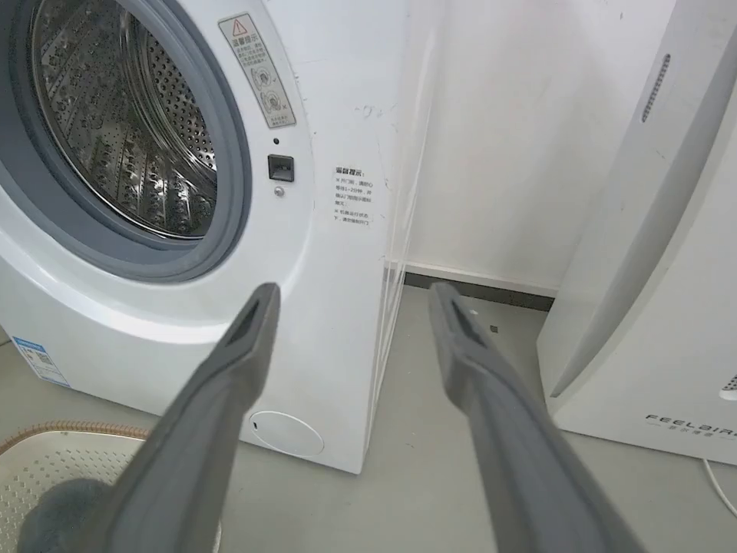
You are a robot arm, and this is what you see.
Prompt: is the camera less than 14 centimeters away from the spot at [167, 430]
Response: yes

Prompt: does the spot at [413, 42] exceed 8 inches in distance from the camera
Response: yes

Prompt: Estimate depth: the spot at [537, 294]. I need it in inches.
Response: About 36.0 inches from the camera.

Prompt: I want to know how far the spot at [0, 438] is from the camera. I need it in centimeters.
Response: It's about 58.6 centimeters away.

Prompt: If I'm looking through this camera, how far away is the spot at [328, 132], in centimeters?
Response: The camera is 27.8 centimeters from the spot at [328, 132].

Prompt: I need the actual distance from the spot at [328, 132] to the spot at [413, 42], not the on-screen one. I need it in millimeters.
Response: It comes to 82 millimeters.

